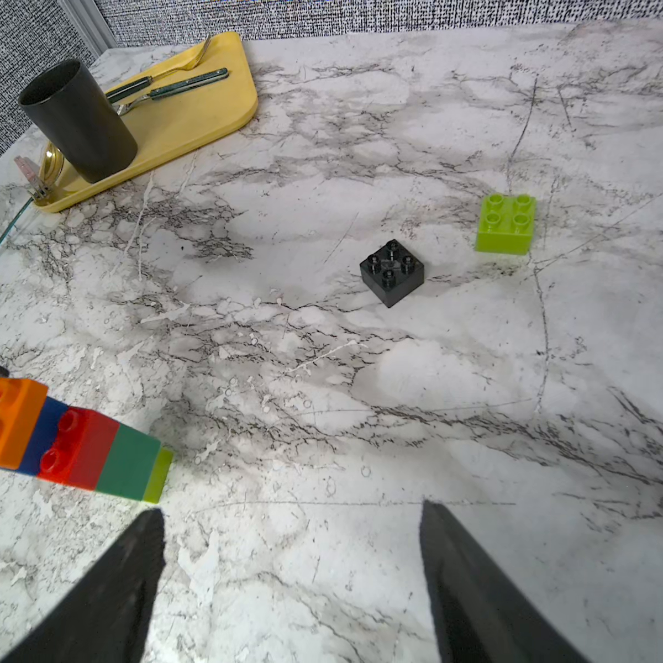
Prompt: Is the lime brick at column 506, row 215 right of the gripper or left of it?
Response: Right, as far as I can tell.

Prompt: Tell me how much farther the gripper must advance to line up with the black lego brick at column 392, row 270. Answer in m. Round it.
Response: Looks like 0.18 m.

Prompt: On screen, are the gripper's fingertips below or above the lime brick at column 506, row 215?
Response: In the picture, the gripper's fingertips are below the lime brick at column 506, row 215.

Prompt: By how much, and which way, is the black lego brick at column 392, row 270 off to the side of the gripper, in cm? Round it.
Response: 7 cm right, more or less.

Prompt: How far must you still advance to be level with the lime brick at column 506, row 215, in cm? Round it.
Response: That'd be 19 cm.

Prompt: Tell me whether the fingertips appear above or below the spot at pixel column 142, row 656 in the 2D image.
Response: In the 2D image, the fingertips are above the spot at pixel column 142, row 656.

